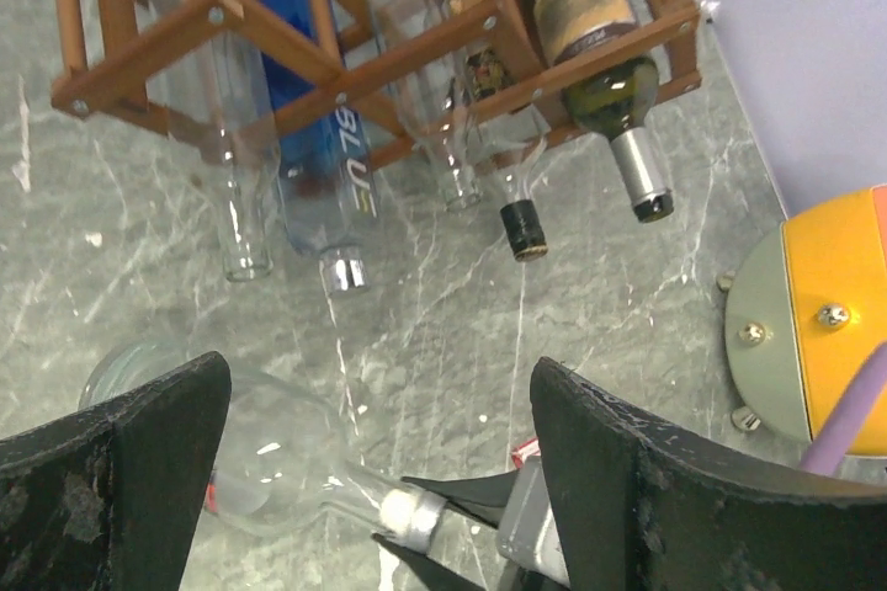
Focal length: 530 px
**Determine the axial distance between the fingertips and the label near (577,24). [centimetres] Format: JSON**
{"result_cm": 34.7}

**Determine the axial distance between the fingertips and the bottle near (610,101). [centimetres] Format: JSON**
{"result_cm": 30.3}

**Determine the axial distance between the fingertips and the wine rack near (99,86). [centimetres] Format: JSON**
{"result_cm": 19.0}

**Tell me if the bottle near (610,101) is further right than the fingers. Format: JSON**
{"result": true}

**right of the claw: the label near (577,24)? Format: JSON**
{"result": true}

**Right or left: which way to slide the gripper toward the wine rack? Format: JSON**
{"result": "left"}

